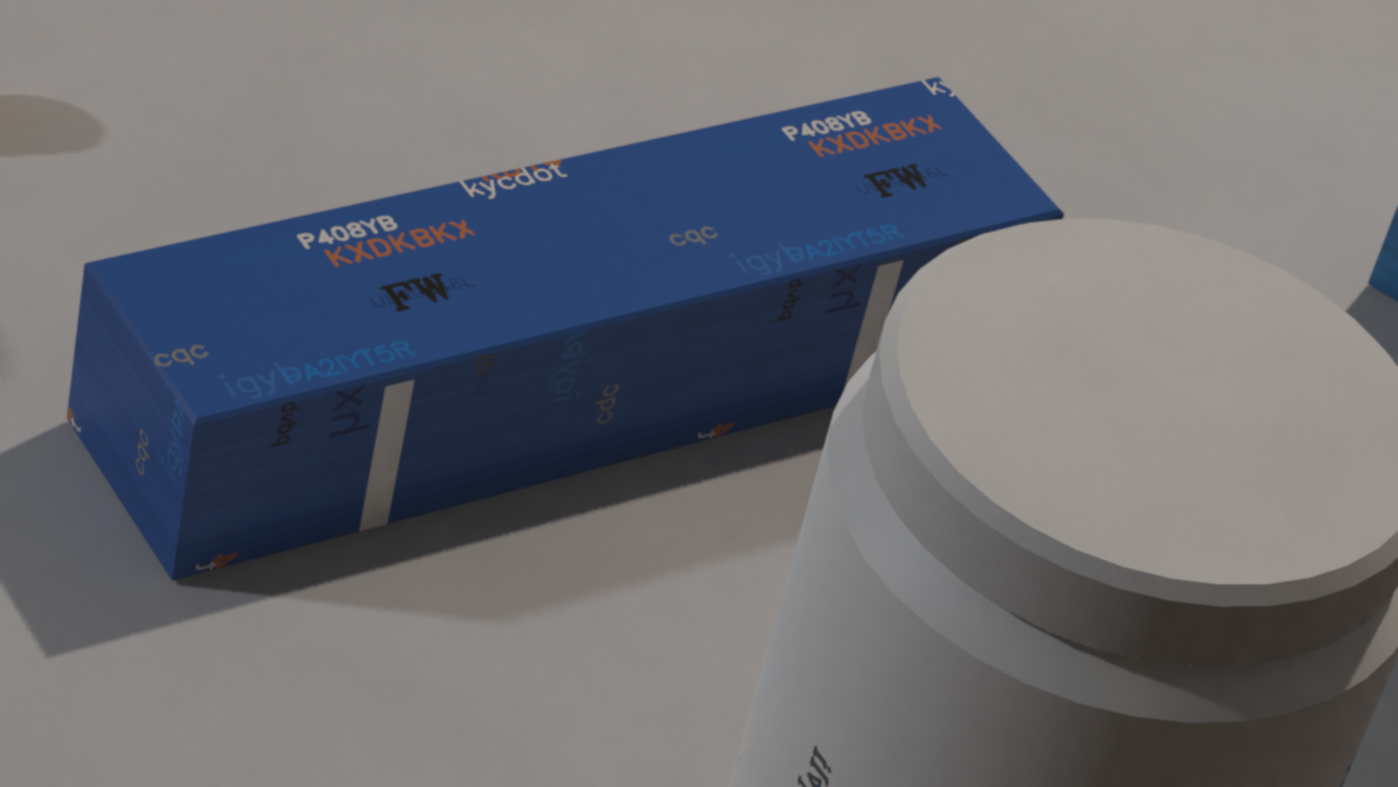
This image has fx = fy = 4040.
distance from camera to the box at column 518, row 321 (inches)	27.8
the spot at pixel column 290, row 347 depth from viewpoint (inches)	27.2
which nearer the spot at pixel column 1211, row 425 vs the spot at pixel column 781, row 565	spot at pixel column 1211, row 425
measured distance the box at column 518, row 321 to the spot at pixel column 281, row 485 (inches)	2.0
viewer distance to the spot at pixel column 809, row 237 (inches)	29.1
